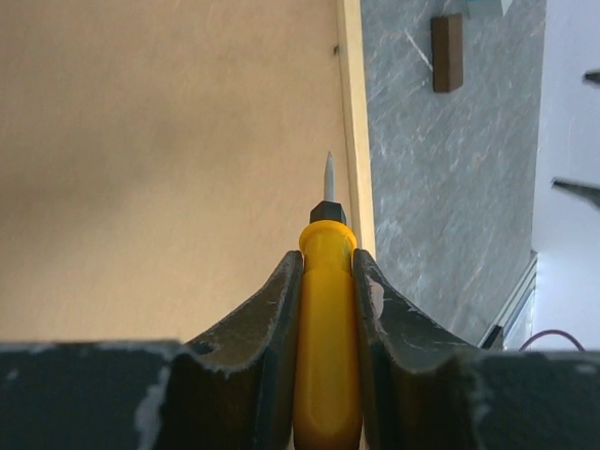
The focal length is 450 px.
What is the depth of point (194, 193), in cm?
19.5
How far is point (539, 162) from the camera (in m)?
0.72
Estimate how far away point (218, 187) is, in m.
0.20
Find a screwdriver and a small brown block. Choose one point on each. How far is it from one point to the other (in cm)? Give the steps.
Screwdriver: at (328, 419), depth ≈ 8.6 cm
Small brown block: at (446, 26), depth ≈ 35.0 cm
Offset in the image plane ≈ 20.4 cm
Depth offset = 35.0 − 8.6 = 26.4 cm
Total distance = √(offset in the image plane² + depth offset²) = √(20.4² + 26.4²) = 33.4 cm
